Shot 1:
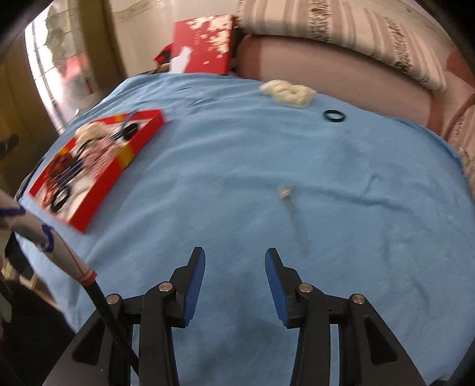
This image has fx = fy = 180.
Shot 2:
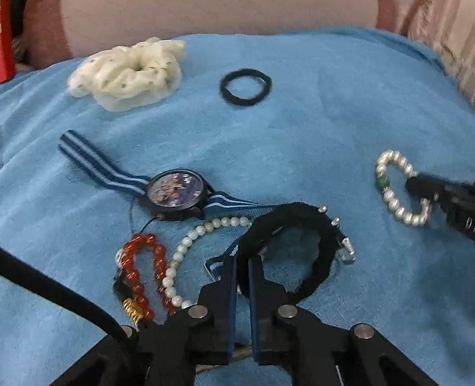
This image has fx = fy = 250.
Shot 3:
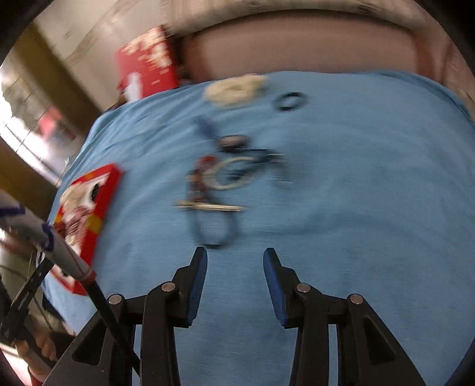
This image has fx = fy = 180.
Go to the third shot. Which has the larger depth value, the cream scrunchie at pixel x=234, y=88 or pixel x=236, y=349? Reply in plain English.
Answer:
Comparing pixel x=236, y=349 and the cream scrunchie at pixel x=234, y=88, the more distant object is the cream scrunchie at pixel x=234, y=88.
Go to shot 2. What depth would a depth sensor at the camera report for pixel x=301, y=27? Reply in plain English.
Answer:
The distance from the camera to pixel x=301, y=27 comes out to 38.4 cm.
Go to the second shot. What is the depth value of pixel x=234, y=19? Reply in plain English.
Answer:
Pixel x=234, y=19 lies at roughly 34.3 cm from the camera.
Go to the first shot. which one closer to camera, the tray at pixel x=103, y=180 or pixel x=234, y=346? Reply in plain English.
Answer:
Depth-wise, of the tray at pixel x=103, y=180 and pixel x=234, y=346, the nearer is pixel x=234, y=346.
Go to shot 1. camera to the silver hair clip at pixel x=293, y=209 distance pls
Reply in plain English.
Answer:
Along the camera's viewing axis, the silver hair clip at pixel x=293, y=209 is 18.8 cm out.
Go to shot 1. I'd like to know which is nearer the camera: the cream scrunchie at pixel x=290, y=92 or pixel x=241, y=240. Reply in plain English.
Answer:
From the camera's viewpoint, the closer of the cream scrunchie at pixel x=290, y=92 and pixel x=241, y=240 is pixel x=241, y=240.
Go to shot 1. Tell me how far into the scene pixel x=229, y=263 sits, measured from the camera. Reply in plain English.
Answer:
Relative to the camera, pixel x=229, y=263 sits at a depth of 15.5 cm.
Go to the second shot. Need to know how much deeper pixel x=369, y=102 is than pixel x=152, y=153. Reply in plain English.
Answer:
The distance from the camera to pixel x=369, y=102 exceeds that to pixel x=152, y=153 by 6.9 cm.
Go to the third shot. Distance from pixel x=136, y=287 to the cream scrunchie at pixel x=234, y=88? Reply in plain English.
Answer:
From the cream scrunchie at pixel x=234, y=88 to pixel x=136, y=287 it is 37.0 cm.
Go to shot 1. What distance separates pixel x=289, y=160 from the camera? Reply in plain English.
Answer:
The distance from the camera to pixel x=289, y=160 comes out to 23.4 cm.
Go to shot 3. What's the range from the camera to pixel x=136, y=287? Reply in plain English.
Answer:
Pixel x=136, y=287 appears at a camera distance of 19.2 cm.
